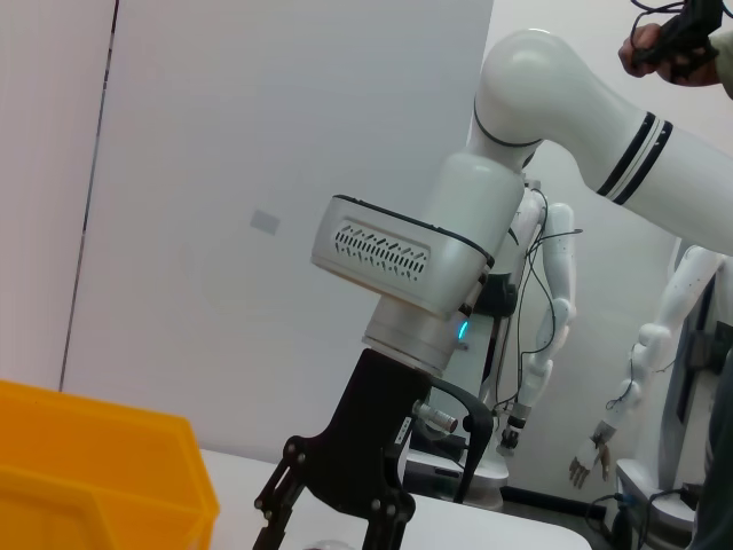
greater camera distance (the spot at (589,327), the spot at (67,372)) ... The spot at (589,327)
distance from camera to the spot at (668,526) ... 7.3 feet
Euclidean the spot at (254,426)–the spot at (589,327) ... 7.2 feet
camera-to-spot at (617,311) distance ... 8.9 feet
camera depth of the spot at (660,238) ... 8.8 feet
